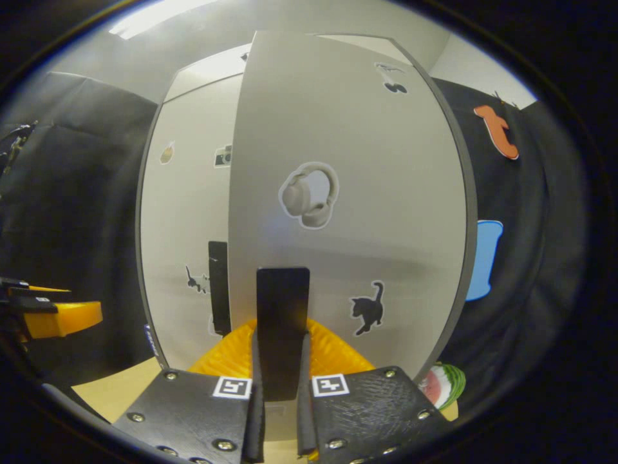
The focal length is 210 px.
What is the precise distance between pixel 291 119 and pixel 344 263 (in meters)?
0.134

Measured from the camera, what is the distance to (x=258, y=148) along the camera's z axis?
0.458ft

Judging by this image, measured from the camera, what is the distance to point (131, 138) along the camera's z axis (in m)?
0.457

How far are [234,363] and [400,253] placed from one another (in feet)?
0.477

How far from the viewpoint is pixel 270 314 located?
4.48 inches

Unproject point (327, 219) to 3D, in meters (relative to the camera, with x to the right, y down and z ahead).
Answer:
(0.014, -0.010, 0.148)

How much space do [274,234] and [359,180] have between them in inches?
3.10

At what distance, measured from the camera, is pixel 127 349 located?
0.359 meters

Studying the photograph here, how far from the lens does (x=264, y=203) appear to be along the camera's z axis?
14.2 cm

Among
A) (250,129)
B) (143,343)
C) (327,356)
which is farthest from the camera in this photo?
(143,343)

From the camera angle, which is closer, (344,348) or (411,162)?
(344,348)

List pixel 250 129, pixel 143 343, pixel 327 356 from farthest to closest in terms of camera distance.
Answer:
pixel 143 343 > pixel 250 129 > pixel 327 356

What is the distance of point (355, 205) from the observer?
150 millimetres

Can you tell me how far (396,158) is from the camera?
152mm

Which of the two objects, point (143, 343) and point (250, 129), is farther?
point (143, 343)

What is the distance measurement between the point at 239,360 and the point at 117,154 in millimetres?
793

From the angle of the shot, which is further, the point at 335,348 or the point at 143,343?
the point at 143,343

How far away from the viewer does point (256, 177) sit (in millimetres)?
140

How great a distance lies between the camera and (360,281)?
152mm

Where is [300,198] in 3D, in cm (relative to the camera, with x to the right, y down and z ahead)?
(-0.5, -2.7, 14.5)

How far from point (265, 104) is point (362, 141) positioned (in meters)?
0.087

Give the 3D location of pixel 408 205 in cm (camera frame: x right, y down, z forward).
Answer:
(8.2, -2.5, 15.4)

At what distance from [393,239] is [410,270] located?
0.035m
